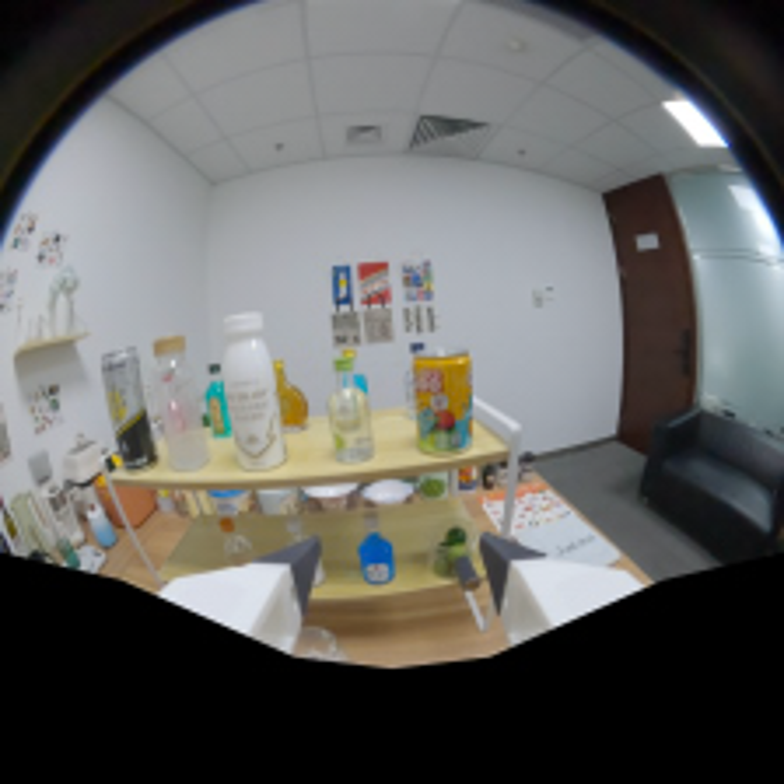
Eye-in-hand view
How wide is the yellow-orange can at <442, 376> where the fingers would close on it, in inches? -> 1.9 inches
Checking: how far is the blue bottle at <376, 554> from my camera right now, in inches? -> 12.1 inches
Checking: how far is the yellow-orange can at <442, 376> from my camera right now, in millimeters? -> 261 millimeters
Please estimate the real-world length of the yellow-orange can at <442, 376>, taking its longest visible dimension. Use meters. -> 0.092 meters
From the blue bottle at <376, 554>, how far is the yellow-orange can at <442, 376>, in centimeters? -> 20.9 centimeters
